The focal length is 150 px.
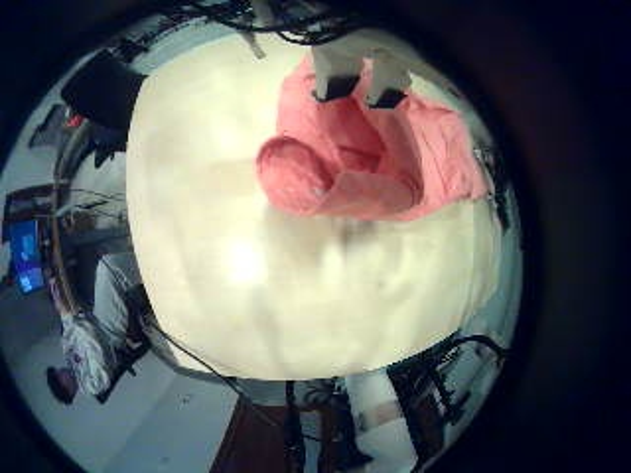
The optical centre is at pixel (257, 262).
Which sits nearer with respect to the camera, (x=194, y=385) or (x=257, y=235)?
(x=257, y=235)

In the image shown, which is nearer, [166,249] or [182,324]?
[166,249]

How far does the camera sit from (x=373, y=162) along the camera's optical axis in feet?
0.379

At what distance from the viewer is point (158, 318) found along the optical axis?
10.08 inches

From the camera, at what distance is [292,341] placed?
20.6 cm

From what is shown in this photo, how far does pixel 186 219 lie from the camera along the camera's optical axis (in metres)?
0.191

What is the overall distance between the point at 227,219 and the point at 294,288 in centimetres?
12.3

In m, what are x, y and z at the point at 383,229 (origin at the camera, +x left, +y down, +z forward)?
(-0.156, -0.040, 0.145)

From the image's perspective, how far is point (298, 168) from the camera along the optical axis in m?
0.133

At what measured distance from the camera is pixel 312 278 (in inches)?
6.99

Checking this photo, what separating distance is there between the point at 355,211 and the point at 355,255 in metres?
0.084

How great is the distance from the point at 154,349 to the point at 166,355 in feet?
0.628

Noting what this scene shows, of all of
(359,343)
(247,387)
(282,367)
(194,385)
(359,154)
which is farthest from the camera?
(194,385)

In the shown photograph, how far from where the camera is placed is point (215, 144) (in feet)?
0.518

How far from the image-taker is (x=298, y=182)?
0.136m

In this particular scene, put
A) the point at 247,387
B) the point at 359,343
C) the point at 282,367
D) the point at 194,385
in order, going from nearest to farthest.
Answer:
the point at 359,343
the point at 282,367
the point at 247,387
the point at 194,385

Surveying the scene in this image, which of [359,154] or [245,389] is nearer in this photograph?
[359,154]

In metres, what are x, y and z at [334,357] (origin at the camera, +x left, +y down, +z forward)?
(-0.127, 0.159, 0.201)

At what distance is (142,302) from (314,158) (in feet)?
4.626

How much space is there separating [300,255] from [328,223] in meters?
0.050

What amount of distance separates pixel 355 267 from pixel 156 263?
0.300 metres

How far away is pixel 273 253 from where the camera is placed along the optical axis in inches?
7.07

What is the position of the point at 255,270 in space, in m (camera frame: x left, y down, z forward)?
(0.003, 0.011, 0.190)
